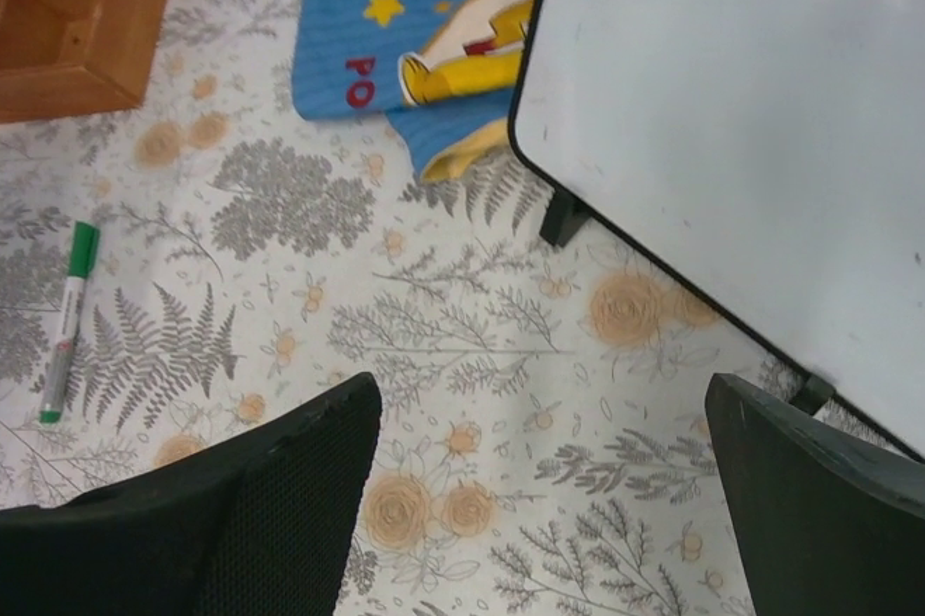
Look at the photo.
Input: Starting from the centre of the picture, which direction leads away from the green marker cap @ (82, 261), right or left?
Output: right
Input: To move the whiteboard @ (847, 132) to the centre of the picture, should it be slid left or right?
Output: left
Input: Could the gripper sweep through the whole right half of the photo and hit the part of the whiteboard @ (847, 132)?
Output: yes
